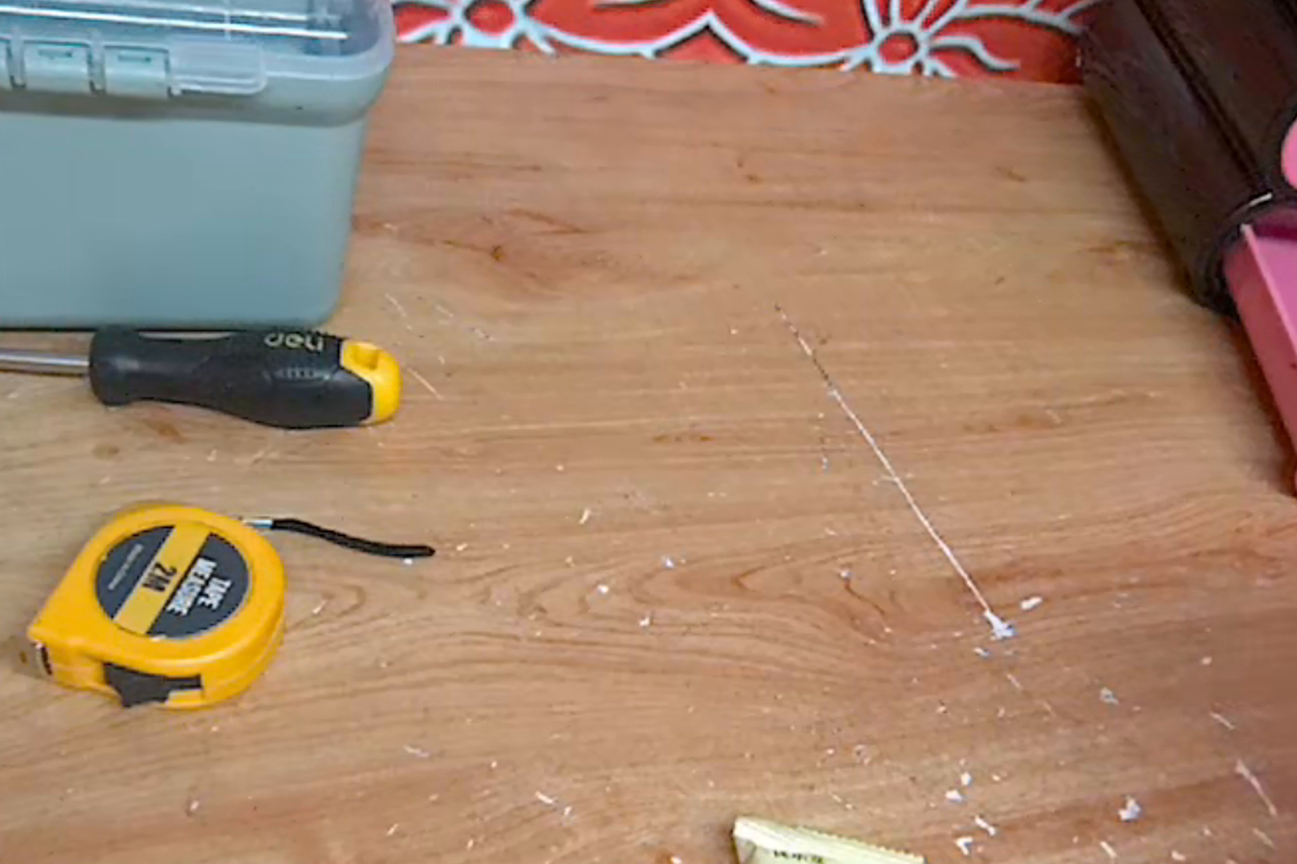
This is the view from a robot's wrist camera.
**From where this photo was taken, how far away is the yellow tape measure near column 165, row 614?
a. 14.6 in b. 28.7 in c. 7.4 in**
a. 14.6 in

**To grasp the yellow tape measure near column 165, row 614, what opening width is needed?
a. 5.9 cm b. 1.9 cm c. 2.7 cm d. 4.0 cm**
a. 5.9 cm

